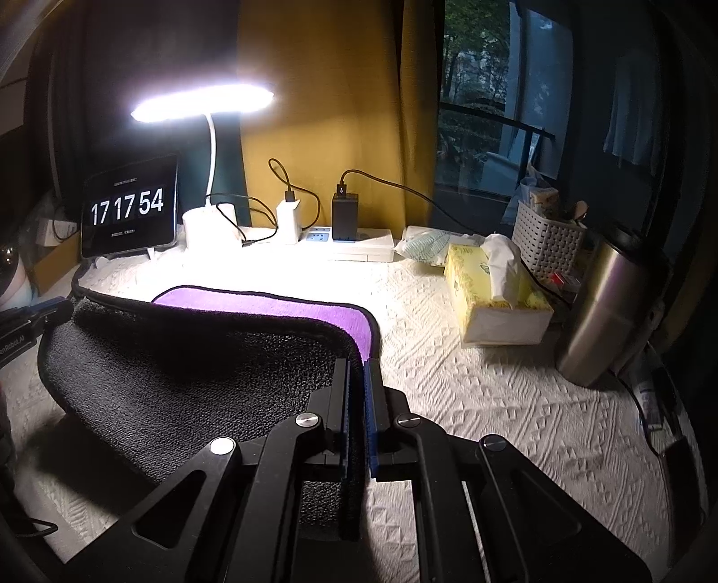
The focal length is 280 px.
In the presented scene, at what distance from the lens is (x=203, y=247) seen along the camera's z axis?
1.342ft

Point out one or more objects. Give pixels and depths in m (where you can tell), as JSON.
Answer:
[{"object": "steel flask", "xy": [605, 309]}, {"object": "white basket", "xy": [547, 237], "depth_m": 0.326}, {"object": "towel", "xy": [179, 367], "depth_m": 0.145}, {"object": "yellow tissue box", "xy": [493, 295], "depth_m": 0.224}]

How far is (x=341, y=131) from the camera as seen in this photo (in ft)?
1.166

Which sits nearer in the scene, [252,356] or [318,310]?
[252,356]

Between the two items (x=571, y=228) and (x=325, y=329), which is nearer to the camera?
(x=325, y=329)

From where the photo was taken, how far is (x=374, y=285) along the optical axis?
0.371 m

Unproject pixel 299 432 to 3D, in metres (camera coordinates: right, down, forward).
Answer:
(-0.015, 0.038, 0.068)

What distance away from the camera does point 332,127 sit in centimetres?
35.4

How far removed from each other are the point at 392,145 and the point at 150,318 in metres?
0.366

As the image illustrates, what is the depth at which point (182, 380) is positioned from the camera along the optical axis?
0.462ft

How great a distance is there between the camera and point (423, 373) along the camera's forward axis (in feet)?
0.821

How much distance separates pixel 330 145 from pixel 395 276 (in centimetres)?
22.1

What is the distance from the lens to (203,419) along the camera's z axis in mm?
126

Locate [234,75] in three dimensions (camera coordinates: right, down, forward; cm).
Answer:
(-19.7, -35.6, 31.5)

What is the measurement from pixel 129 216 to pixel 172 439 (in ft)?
1.606

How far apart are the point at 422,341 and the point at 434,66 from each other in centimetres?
38.5

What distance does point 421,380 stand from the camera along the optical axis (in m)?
0.244

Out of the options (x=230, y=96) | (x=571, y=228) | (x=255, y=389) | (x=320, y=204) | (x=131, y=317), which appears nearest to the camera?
(x=255, y=389)
